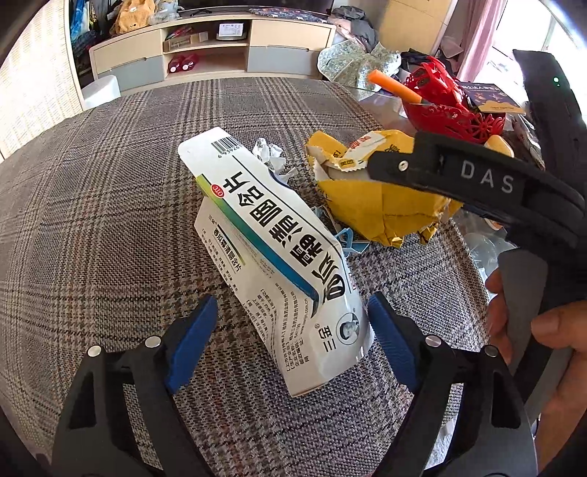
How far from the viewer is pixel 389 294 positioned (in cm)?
16.0

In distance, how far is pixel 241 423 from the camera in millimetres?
99

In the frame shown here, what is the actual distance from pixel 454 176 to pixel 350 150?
0.10 metres

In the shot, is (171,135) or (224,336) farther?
(171,135)

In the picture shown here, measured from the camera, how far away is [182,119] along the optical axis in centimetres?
23.2

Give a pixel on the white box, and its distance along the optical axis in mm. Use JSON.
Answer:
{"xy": [278, 257], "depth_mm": 103}

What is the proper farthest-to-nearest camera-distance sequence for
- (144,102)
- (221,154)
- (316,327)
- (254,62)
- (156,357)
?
(254,62), (144,102), (221,154), (316,327), (156,357)

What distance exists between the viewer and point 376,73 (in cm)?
25.3

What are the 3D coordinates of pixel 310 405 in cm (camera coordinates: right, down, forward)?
(1.0, 10.5, 11.1)

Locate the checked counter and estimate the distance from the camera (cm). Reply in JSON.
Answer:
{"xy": [109, 219], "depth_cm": 14.8}

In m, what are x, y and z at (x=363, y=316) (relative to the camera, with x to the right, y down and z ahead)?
(0.033, 0.038, 0.099)

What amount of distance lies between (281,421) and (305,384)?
4.9 cm

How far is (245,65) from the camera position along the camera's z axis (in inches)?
41.89

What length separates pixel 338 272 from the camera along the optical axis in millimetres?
97

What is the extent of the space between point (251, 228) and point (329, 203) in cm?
7.0

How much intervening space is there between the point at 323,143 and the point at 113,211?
7.52 inches

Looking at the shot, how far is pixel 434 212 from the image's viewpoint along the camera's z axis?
12.2 centimetres

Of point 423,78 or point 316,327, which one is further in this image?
point 423,78

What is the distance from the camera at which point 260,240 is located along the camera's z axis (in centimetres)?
10.5
